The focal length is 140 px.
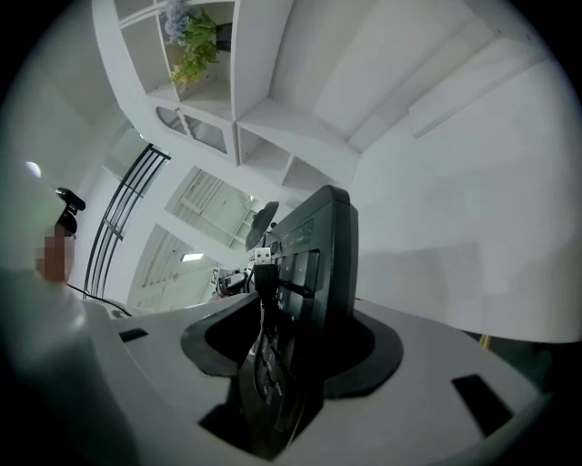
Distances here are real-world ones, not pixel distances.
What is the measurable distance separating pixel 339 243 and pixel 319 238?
13 mm

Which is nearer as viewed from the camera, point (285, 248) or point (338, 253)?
point (338, 253)

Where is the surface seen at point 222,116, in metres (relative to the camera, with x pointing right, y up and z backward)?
(-0.165, 0.271, -0.251)

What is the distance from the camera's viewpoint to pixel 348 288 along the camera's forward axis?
63mm

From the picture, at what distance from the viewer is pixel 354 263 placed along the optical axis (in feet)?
0.218

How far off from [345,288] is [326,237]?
0.091 ft

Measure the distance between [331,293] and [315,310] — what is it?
0.048ft

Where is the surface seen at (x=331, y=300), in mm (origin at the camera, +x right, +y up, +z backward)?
(19, -34, -60)

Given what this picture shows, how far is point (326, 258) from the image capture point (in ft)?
0.219

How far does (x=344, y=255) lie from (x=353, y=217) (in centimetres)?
2.2

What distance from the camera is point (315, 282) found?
2.81 inches

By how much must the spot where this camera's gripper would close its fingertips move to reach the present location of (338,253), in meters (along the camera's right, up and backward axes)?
(0.030, 0.042, 0.042)

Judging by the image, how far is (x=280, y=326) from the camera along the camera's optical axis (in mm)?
93

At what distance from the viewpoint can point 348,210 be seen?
0.235ft

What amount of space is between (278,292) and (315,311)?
1.77 inches

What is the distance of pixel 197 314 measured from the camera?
0.061 meters

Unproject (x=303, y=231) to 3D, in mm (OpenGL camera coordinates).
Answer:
(8, -1, -94)

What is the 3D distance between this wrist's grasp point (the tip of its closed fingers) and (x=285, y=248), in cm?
3.9

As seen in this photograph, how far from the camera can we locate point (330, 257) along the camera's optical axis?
0.211ft

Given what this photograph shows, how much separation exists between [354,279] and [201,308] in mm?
89

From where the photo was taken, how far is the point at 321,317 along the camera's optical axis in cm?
6.1
